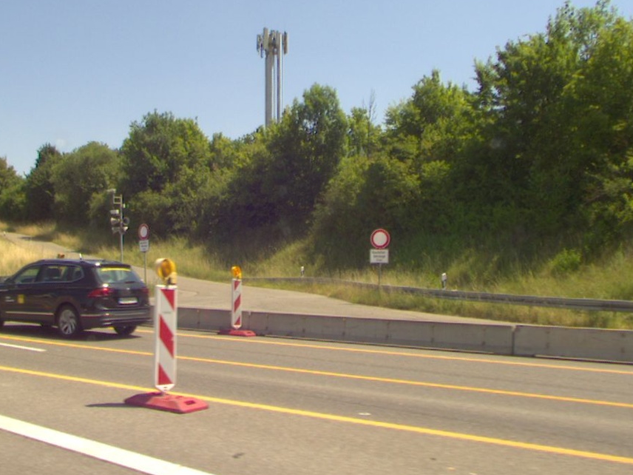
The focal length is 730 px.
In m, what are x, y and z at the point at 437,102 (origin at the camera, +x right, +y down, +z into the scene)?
(6.74, -7.39, 42.86)

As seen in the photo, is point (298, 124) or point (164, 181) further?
point (164, 181)

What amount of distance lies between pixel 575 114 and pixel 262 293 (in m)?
16.8

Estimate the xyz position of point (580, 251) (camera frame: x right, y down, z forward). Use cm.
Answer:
(957, 54, 2823)

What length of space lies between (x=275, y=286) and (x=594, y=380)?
102 feet

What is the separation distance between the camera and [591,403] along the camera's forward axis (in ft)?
30.4

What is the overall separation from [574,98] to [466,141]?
22.3 feet

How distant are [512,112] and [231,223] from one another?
25.0 meters

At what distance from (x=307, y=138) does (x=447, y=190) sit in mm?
14574

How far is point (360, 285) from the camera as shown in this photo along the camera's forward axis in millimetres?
31404

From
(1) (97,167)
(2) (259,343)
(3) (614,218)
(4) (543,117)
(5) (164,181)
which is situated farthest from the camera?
(1) (97,167)

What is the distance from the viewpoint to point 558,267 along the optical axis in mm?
27966

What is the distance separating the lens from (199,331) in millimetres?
17608

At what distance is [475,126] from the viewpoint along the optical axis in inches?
1400

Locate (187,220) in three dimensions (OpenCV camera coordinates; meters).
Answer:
(-10.62, -1.32, 58.52)

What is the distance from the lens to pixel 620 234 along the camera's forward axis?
28.3 meters

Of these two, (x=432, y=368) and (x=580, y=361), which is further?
(x=580, y=361)

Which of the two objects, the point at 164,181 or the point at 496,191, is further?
the point at 164,181

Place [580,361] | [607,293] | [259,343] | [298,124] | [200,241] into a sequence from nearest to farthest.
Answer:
1. [580,361]
2. [259,343]
3. [607,293]
4. [298,124]
5. [200,241]

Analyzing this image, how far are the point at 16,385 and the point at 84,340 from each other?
19.2 ft

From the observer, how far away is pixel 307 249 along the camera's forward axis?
46181 millimetres

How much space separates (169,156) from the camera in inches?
2573

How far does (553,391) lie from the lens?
974 centimetres
